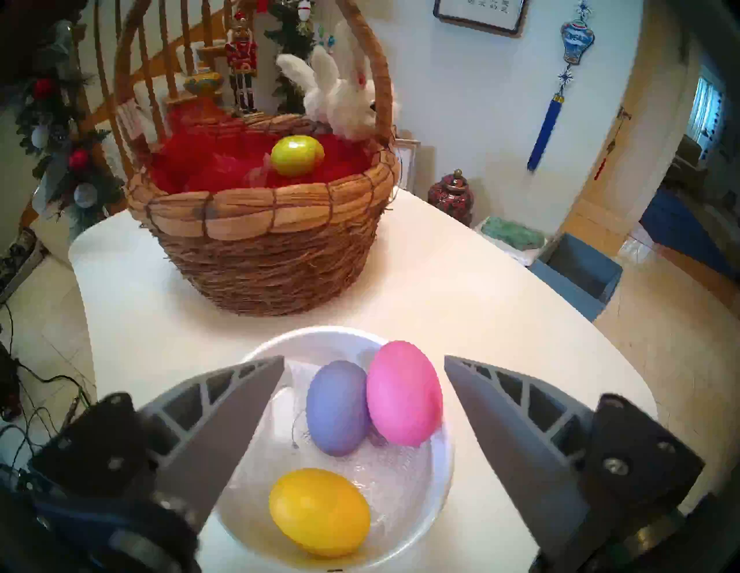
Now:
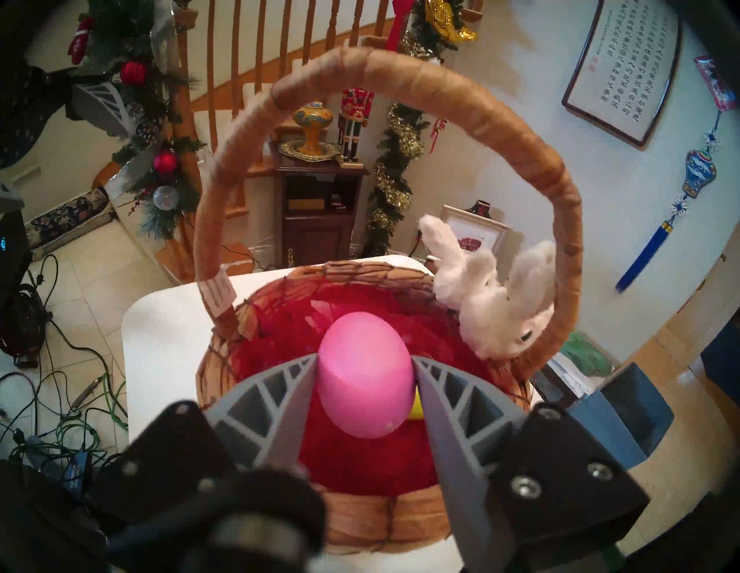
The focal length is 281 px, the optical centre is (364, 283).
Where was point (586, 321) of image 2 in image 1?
[510, 208]
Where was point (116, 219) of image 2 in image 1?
[47, 254]
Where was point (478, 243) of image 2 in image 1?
hidden
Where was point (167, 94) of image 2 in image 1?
[69, 97]
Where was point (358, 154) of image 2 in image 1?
[256, 105]
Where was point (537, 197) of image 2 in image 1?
[436, 108]
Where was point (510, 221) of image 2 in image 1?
[417, 137]
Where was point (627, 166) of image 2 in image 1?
[507, 56]
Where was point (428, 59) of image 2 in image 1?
[299, 4]
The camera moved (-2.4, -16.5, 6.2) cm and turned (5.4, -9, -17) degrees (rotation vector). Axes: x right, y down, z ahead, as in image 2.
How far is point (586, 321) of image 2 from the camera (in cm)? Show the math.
Match in image 1: (510, 208)
Lens distortion: too large to triangulate
Depth ≈ 114.3 cm
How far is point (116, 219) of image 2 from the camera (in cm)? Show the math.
Match in image 1: (47, 254)
Lens distortion: too large to triangulate
Depth ≈ 162.2 cm
